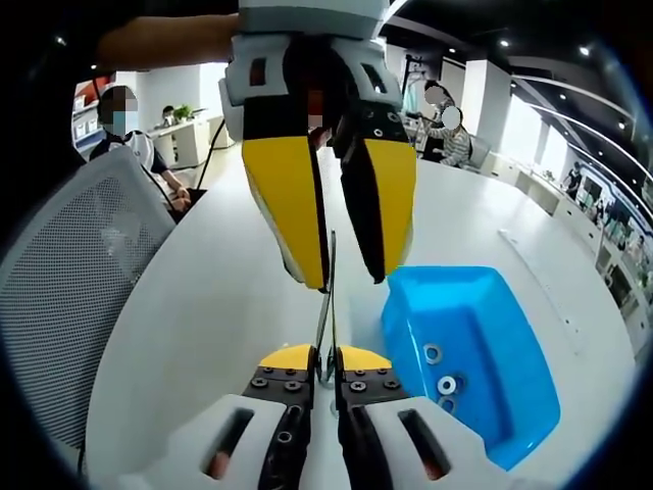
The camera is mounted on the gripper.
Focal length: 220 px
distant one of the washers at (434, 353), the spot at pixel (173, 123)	The spot at pixel (173, 123).
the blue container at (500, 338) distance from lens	0.136 m.
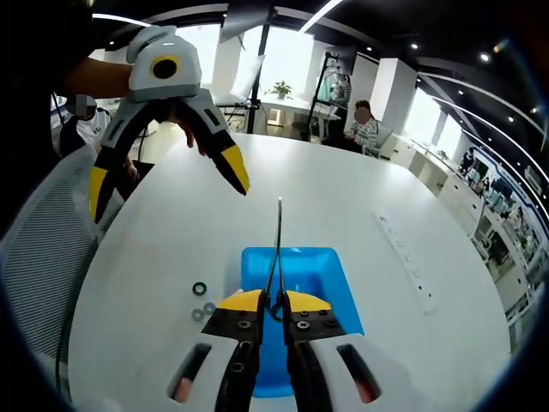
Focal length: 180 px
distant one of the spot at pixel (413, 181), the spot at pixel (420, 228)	The spot at pixel (413, 181).
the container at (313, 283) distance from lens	0.238 m.
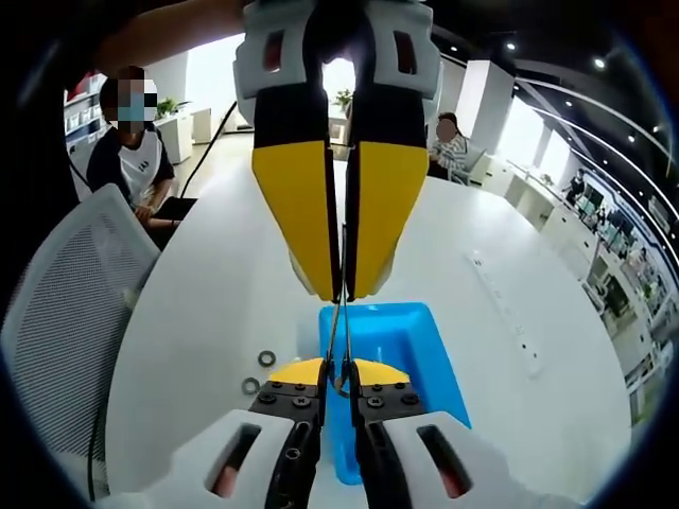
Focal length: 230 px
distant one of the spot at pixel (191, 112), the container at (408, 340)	The spot at pixel (191, 112).
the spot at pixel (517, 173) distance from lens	2.107 m.
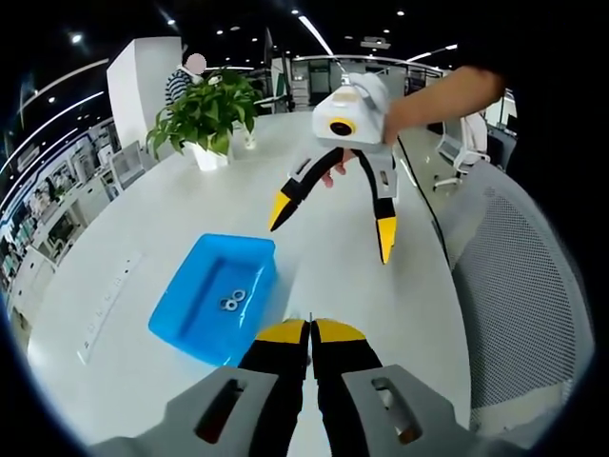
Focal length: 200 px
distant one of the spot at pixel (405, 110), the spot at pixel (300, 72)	The spot at pixel (300, 72).
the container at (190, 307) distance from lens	0.229 m.
